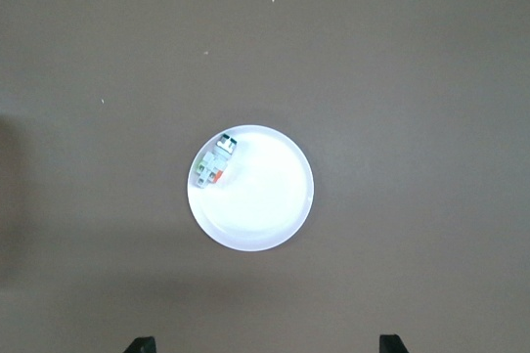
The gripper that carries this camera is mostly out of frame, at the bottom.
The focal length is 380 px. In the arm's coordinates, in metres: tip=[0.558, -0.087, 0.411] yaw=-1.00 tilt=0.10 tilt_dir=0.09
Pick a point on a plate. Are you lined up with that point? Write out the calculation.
Plate: at (252, 210)
Spot straight below the gripper: (270, 238)
Gap right in the picture: about -0.025 m
Gap up in the picture: about 0.042 m
Picture right, in the arm's axes = (cos(yaw), sin(yaw)) = (cos(-1.00), sin(-1.00)) = (0.540, -0.841)
Picture up, in the arm's axes = (-sin(yaw), cos(yaw)) = (0.841, 0.540)
Move = gap right * picture right + gap up * picture up = -0.025 * (0.540, -0.841) + 0.042 * (0.841, 0.540) = (0.022, 0.044) m
Target = tip + move = (0.558, -0.087) + (0.022, 0.044) = (0.580, -0.043) m
Distance to move = sqrt(0.022^2 + 0.044^2) = 0.049 m
Lined up (within 0.02 m)? 0.049 >= 0.02, so no
